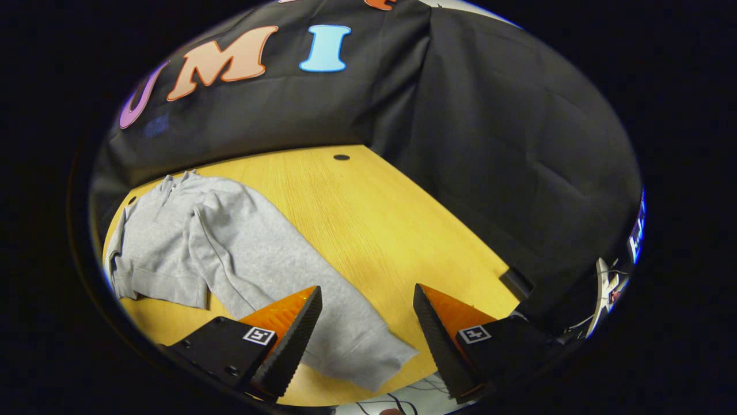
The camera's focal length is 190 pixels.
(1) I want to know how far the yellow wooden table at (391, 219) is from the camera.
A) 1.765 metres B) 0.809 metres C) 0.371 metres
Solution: C) 0.371 metres
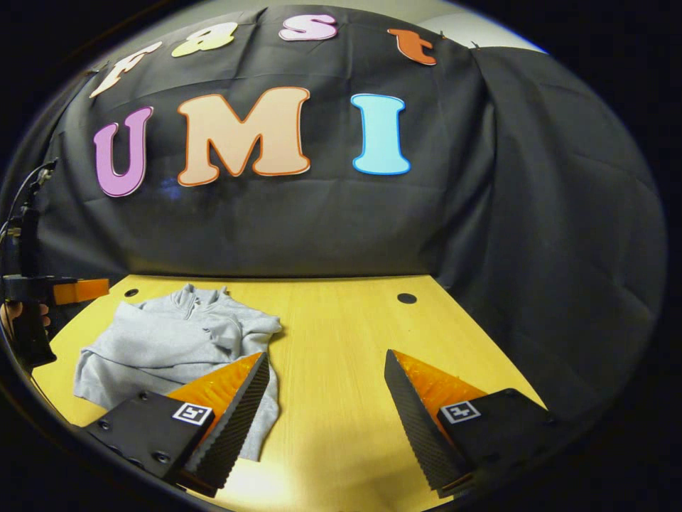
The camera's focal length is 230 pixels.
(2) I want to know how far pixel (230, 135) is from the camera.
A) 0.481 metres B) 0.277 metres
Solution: A) 0.481 metres
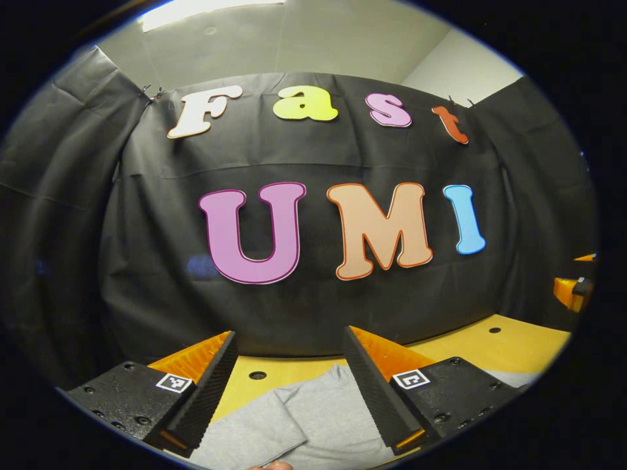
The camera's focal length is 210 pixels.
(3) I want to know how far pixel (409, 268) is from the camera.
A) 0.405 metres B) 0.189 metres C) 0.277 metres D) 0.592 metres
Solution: D) 0.592 metres
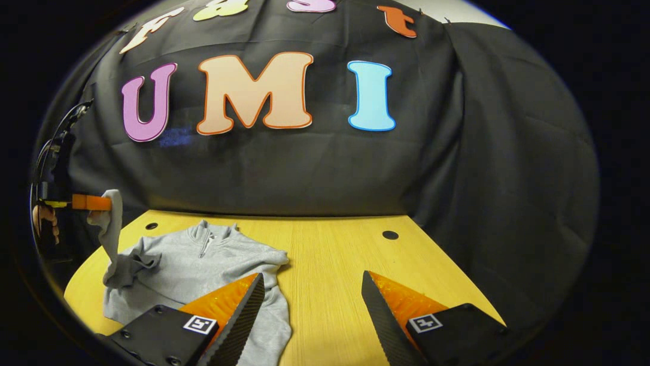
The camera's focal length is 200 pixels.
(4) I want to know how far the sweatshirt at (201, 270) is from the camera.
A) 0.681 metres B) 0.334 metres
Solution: B) 0.334 metres
